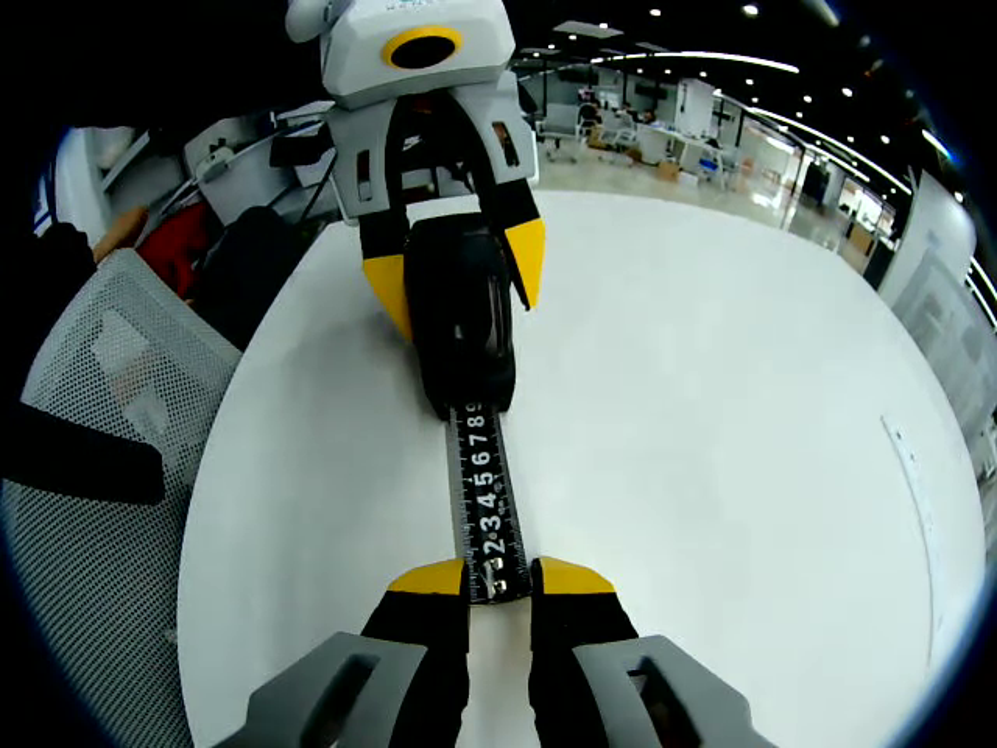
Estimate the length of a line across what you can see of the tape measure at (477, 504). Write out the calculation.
Actual size: about 2.5 cm
Opposite edges: (453, 509), (513, 498)
Size in pixels = sqrt((513 - 453)^2 + (509 - 498)^2) = 61 px
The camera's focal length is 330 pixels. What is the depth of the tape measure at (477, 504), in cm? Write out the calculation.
Distance from the camera = focal length * actual size / size in pixels = 330 * 2.5 / 61 = 13.5 cm
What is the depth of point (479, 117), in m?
0.11
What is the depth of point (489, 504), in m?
0.13
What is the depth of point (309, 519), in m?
0.14
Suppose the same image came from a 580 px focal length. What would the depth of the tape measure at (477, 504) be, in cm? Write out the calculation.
Distance from the camera = focal length * actual size / size in pixels = 580 * 2.5 / 61 = 23.8 cm
